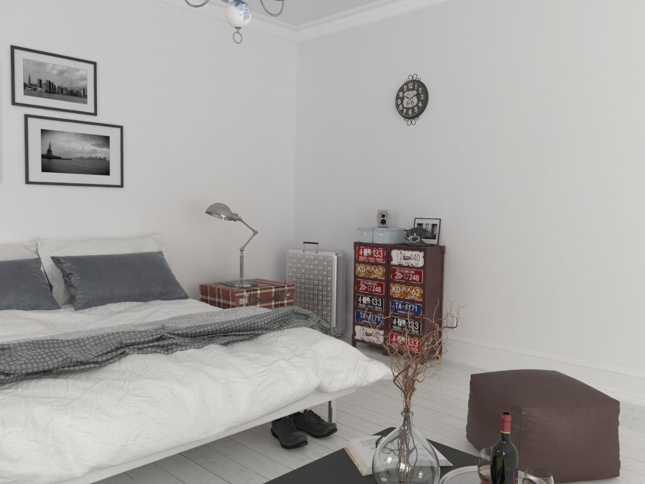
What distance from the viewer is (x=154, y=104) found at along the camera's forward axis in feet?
15.1

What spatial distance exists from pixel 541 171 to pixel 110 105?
129 inches

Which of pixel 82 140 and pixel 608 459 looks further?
pixel 82 140

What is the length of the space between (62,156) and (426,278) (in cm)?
289

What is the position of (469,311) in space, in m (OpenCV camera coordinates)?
(1.17, 0.55, 4.43)

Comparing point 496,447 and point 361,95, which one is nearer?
point 496,447

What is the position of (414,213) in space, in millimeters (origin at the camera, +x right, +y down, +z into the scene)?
(783, -245, 4770)

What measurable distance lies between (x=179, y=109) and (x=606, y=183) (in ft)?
11.0

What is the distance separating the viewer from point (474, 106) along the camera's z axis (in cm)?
434

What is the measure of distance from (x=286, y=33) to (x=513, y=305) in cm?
341

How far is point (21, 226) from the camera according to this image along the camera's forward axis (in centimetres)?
393

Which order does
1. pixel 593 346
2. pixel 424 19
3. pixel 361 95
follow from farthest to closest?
pixel 361 95 > pixel 424 19 > pixel 593 346

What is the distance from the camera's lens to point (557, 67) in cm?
389

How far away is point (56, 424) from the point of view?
1.95 metres

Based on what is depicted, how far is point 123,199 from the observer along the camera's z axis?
14.6 ft

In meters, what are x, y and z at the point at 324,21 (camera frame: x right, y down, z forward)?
(0.02, -2.11, 5.33)

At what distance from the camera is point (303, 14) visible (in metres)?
5.24

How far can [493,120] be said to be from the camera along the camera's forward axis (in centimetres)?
424

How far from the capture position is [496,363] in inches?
168

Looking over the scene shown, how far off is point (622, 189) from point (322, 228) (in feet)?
8.95

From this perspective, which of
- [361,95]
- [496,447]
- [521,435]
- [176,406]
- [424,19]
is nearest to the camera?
[496,447]

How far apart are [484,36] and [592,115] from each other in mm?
1051

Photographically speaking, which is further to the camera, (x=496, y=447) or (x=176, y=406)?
(x=176, y=406)
